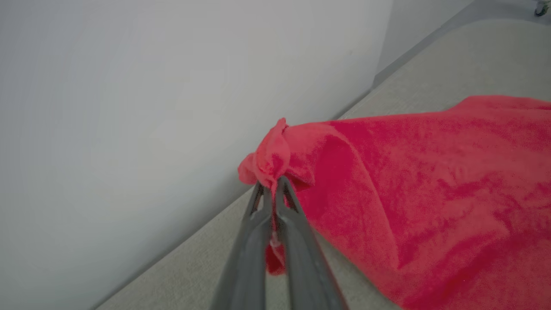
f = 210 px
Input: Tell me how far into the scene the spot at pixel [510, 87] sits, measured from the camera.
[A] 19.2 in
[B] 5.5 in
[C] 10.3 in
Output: C
